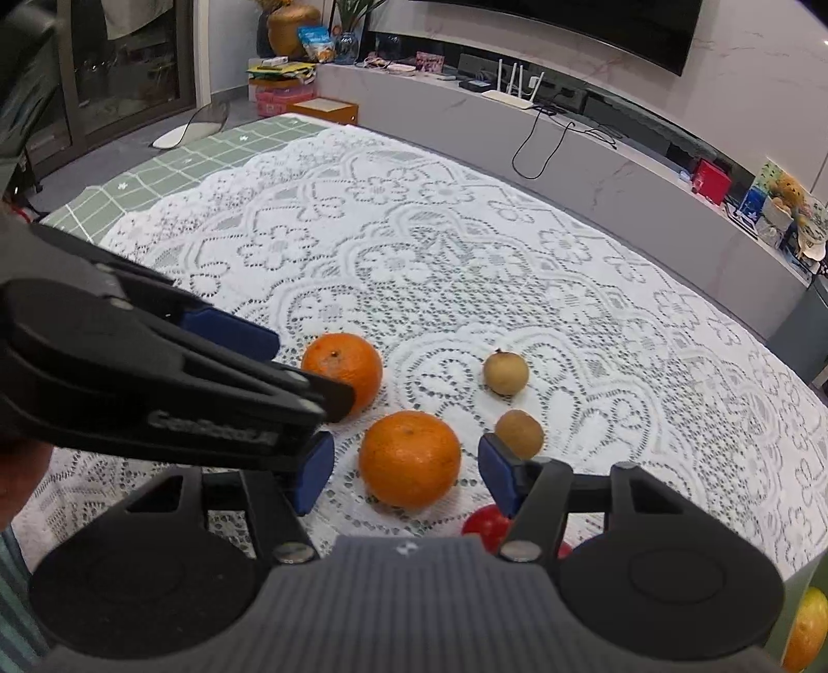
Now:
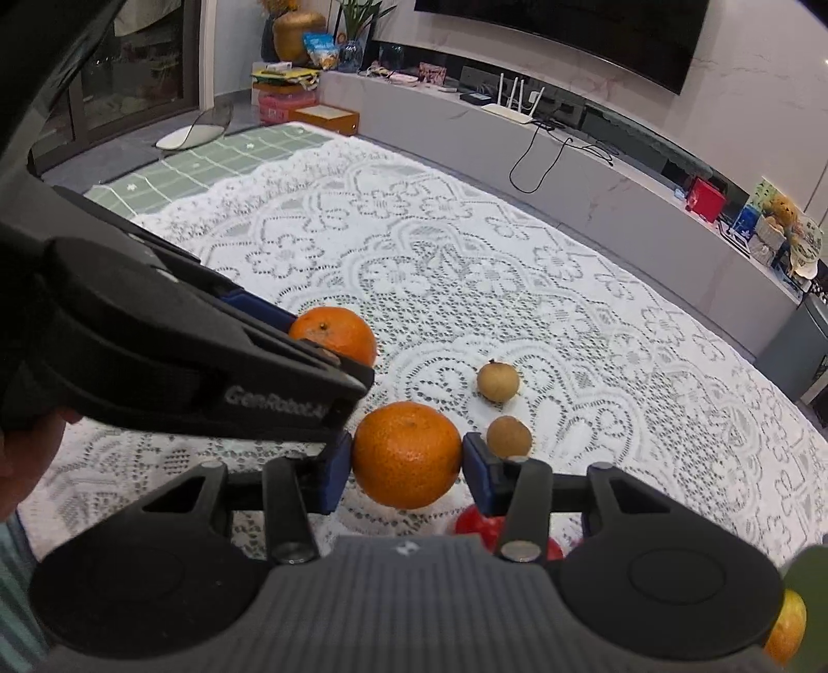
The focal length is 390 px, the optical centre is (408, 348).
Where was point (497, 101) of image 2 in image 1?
[497, 88]
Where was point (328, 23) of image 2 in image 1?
[322, 16]
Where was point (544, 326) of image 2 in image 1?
[554, 312]
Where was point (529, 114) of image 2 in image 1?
[530, 100]
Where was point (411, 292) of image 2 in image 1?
[411, 280]
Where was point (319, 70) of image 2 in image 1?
[315, 64]
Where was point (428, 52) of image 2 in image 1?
[425, 40]
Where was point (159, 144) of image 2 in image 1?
[156, 143]
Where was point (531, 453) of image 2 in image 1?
[544, 450]
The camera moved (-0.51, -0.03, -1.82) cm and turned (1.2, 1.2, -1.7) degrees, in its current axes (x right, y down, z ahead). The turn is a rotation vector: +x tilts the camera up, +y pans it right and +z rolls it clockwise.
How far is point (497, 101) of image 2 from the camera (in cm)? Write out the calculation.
Same point in image 1: (497, 88)
Lens distortion: too large to triangulate
Depth by eye ≈ 139.4 cm
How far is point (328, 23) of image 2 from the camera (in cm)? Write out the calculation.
Same point in image 1: (322, 16)
Lens distortion: too large to triangulate
Depth by eye ≈ 151.3 cm
